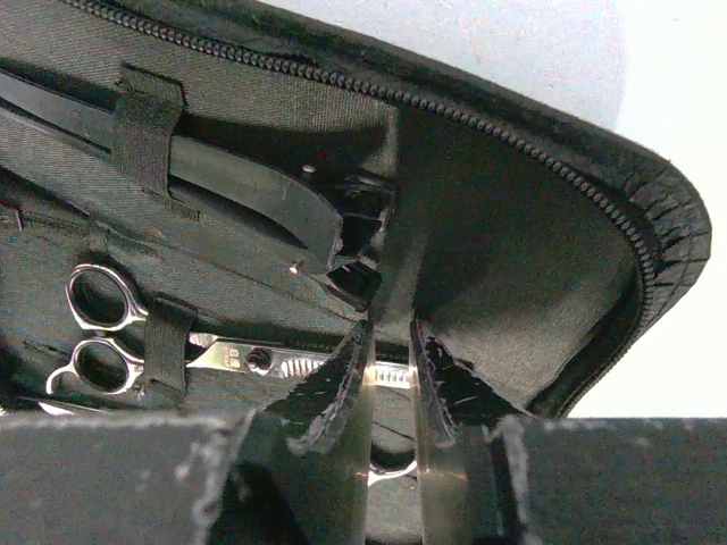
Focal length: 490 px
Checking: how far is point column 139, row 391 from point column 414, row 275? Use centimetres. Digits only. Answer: 12.6
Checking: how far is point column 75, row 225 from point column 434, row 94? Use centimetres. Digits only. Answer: 13.5
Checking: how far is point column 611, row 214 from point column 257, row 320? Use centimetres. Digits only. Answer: 11.5
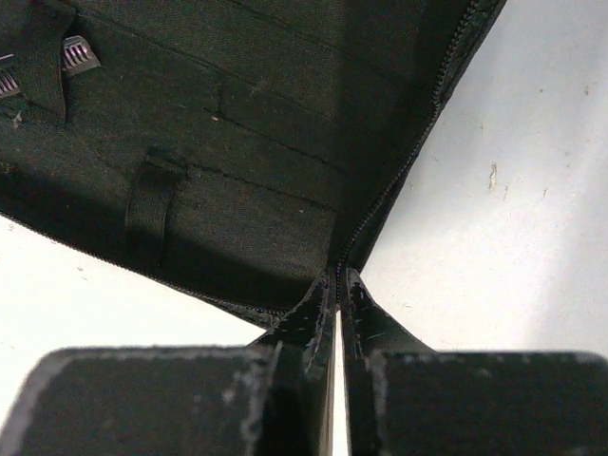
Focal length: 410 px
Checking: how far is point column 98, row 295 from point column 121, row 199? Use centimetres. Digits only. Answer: 5.2
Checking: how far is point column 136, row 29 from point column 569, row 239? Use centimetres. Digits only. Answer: 16.6
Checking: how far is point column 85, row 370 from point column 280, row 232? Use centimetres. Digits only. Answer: 12.2
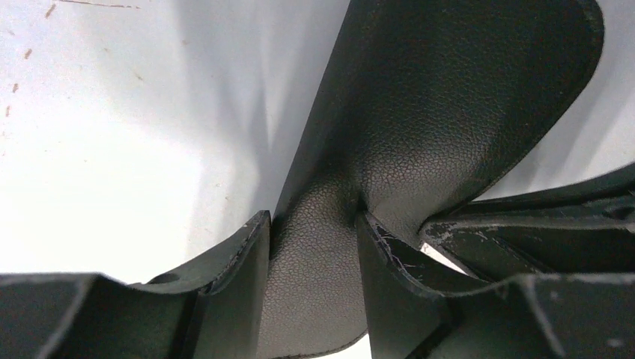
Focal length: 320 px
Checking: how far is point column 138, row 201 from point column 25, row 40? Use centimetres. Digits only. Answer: 7.6
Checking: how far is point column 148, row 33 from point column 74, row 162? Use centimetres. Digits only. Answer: 6.8
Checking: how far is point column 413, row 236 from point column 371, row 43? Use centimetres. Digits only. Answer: 10.1
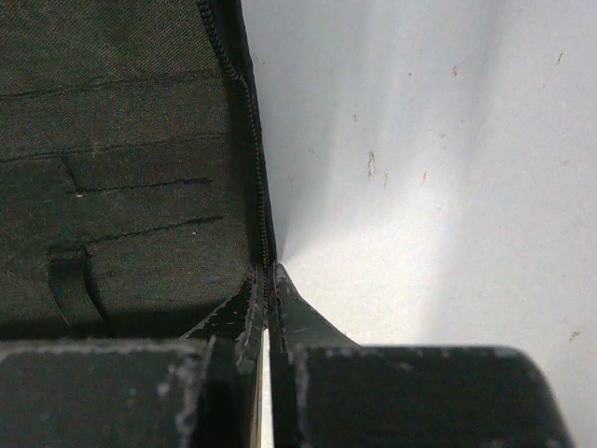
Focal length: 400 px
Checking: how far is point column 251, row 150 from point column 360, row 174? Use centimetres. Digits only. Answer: 3.9
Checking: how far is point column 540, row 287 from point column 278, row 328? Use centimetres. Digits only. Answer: 11.9
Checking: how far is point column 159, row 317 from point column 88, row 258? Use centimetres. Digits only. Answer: 3.7
